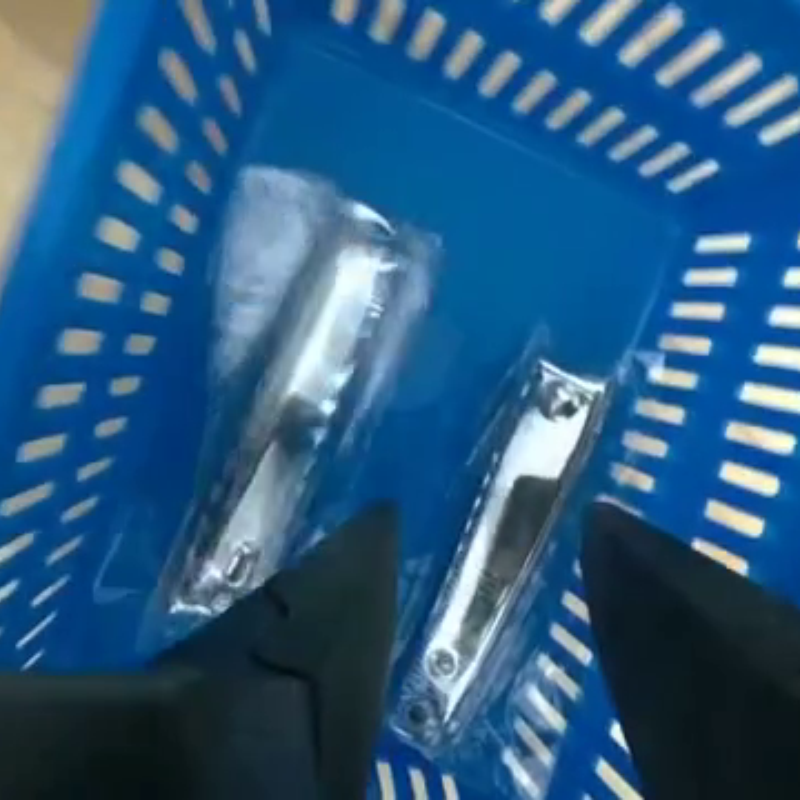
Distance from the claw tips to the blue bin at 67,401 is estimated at 63 mm.
